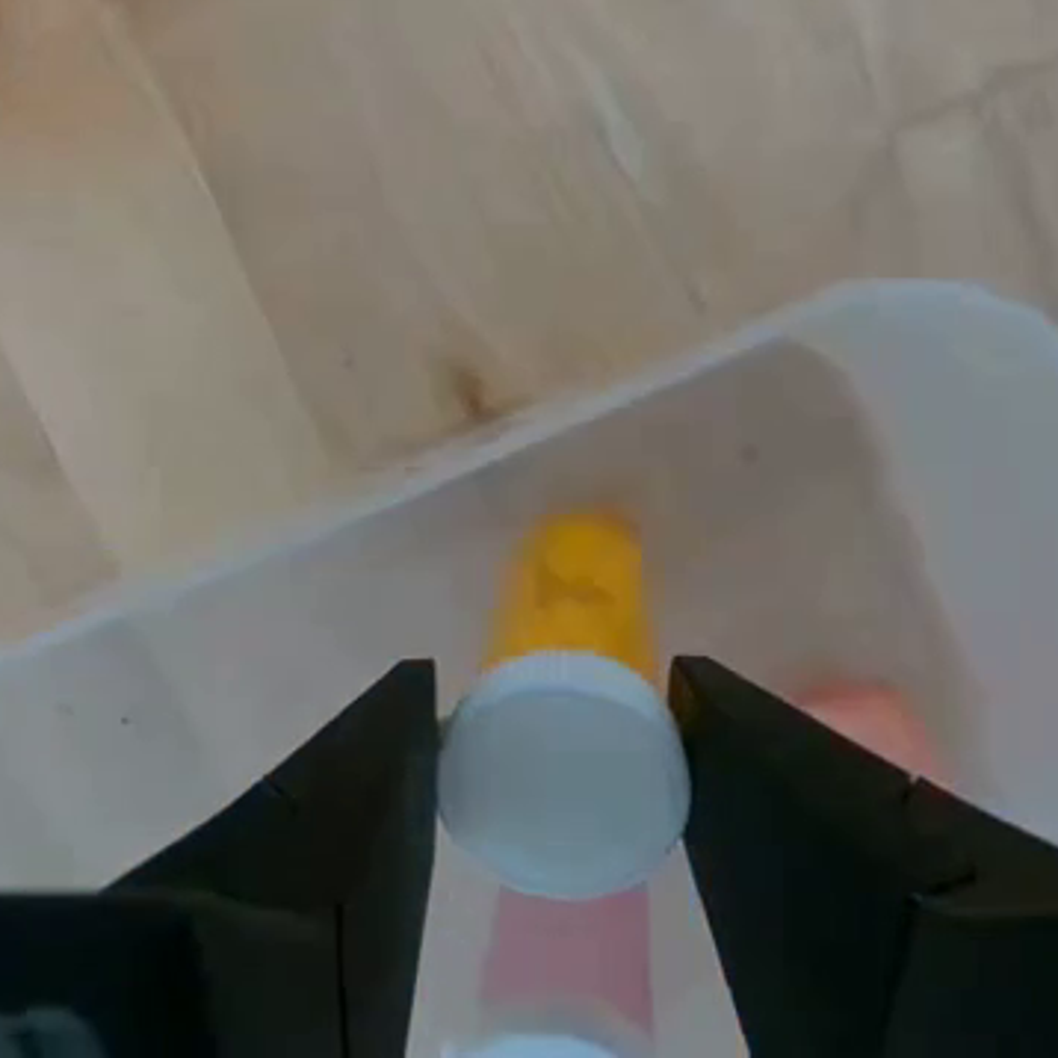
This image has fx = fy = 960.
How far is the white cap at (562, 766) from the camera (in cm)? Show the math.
Actual size ≈ 2.6 cm
Edge pixels: (562, 651), (562, 896)
Apparent size = 896 - 651 = 245 px
Depth = focal length · actual size / apparent size = 960 · 2.6 / 245 = 10.2 cm
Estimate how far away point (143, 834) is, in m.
0.187
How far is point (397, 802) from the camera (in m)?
0.075
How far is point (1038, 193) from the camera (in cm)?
12.7
